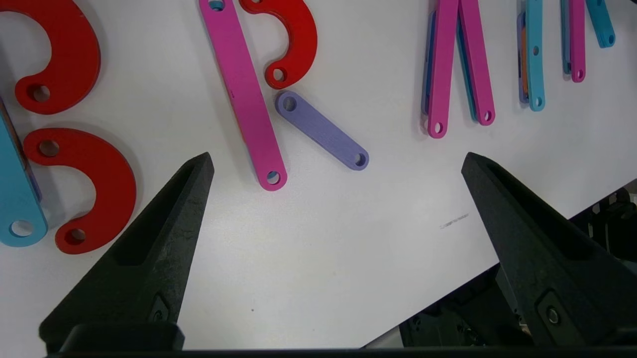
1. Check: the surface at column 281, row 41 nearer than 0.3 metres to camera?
Yes.
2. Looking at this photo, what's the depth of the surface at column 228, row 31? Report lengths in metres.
0.195
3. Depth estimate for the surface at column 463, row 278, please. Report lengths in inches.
13.0
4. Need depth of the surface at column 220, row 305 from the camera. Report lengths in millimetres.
228
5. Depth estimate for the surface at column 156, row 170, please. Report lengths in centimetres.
19.9
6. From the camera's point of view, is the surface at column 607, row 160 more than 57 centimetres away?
No.
